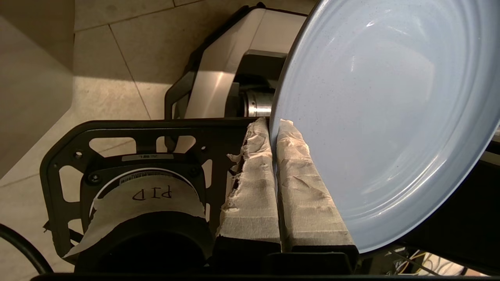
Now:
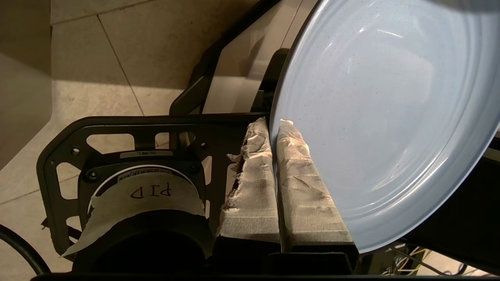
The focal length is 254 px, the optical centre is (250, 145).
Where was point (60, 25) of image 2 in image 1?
[80, 33]
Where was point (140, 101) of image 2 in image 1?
[141, 94]
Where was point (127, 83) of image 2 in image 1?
[132, 79]
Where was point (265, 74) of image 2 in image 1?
[238, 70]
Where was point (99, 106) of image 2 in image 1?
[108, 97]
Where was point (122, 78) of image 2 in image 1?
[127, 74]
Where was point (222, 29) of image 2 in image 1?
[209, 35]
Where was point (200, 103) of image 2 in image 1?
[188, 92]
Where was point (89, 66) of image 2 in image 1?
[101, 65]
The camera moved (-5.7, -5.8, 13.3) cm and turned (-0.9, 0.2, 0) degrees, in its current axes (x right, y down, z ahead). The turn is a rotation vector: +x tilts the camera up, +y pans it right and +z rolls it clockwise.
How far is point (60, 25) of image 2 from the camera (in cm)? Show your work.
Same point in image 1: (80, 33)
Lens distortion: small
Corrected for the turn = (80, 33) rotated by (0.9, -0.2, 0) degrees = (77, 28)
Parallax in x = 77 − 60 = 17 px
Pixels from centre = 77 − 250 = -173 px
Depth = (focal length × move right − pixels from centre × move ahead) ÷ parallax = (254 × (-5.7) − (-173) × 13.3) ÷ 17 = (-1447.8 − (-2300.9)) ÷ 17 = 853.1 ÷ 17 = 50.2 cm
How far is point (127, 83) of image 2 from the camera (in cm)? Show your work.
Same point in image 1: (132, 79)
Lens distortion: small
Corrected for the turn = (132, 79) rotated by (0.9, -0.2, 0) degrees = (130, 75)
Parallax in y = 75 − 83 = -8 px, too small to triangulate
Depth by eye ≈ 59.2 cm
